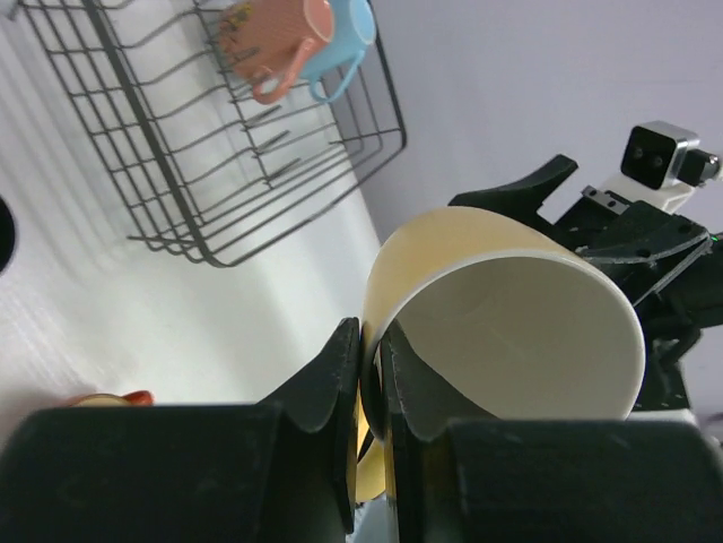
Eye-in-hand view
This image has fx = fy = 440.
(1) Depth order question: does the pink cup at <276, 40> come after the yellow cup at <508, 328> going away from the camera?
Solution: Yes
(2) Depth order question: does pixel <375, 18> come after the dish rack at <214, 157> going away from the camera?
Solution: Yes
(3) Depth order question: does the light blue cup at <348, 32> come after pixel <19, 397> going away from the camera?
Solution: Yes
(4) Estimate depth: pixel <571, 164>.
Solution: 36.4 cm
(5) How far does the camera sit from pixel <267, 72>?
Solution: 45.5 cm
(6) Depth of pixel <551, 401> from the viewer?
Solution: 15.7 cm
